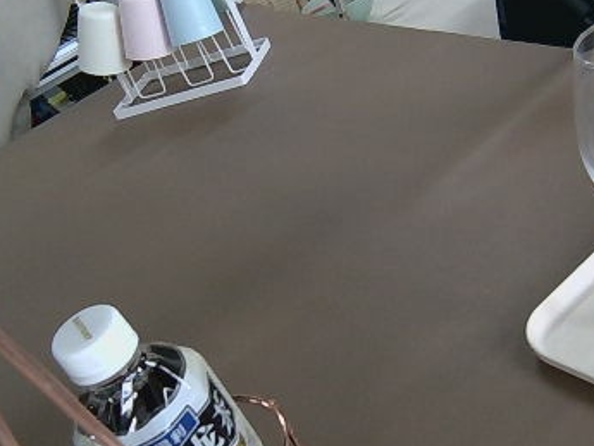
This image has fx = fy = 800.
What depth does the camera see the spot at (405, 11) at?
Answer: 142.1 centimetres
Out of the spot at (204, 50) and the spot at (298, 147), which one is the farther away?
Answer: The spot at (204, 50)
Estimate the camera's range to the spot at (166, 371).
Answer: 33.5 centimetres
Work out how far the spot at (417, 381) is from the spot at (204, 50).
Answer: 82.8 centimetres
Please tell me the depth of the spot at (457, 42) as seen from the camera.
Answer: 97.0 centimetres
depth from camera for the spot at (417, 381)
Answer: 52.9 centimetres
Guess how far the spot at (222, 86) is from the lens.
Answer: 115.4 centimetres
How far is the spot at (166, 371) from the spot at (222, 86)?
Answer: 85.9 centimetres
